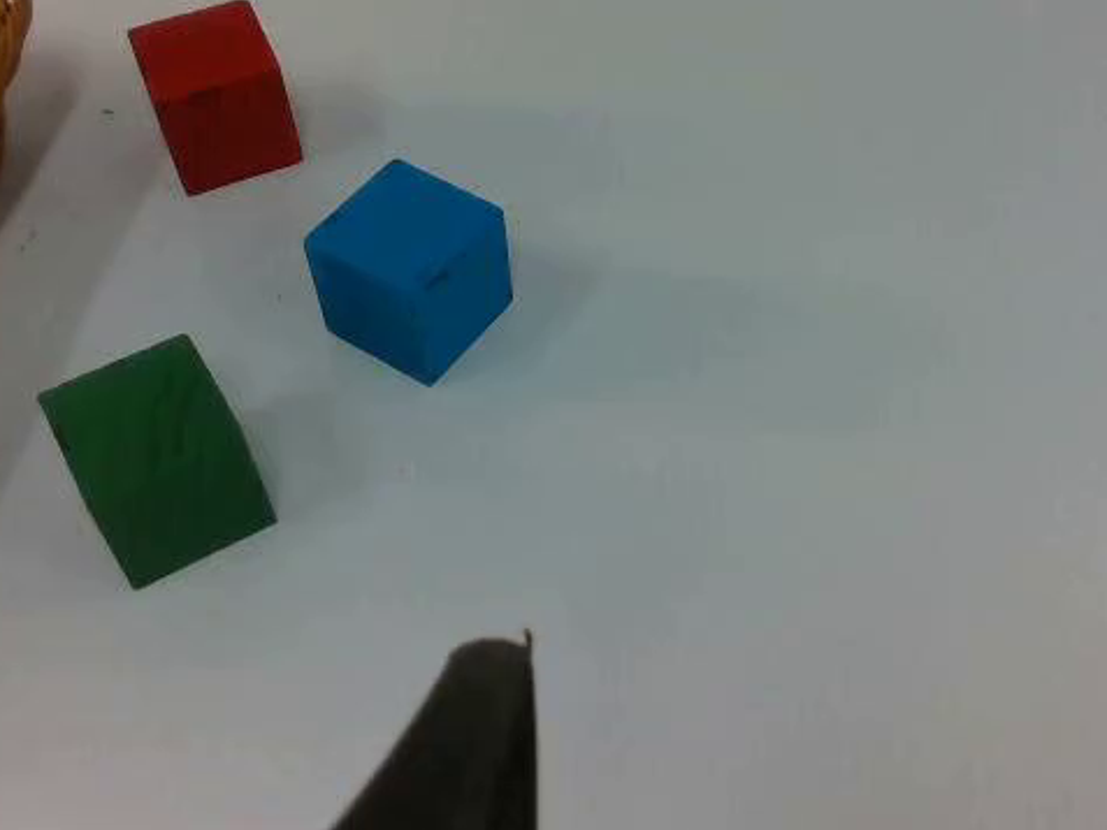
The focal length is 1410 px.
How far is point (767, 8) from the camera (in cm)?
63.8
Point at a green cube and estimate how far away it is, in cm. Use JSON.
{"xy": [158, 460], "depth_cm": 42.4}
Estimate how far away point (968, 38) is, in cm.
61.9
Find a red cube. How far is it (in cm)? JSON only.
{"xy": [214, 98], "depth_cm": 54.1}
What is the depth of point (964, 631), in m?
0.431
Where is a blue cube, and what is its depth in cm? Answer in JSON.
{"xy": [414, 270], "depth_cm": 47.1}
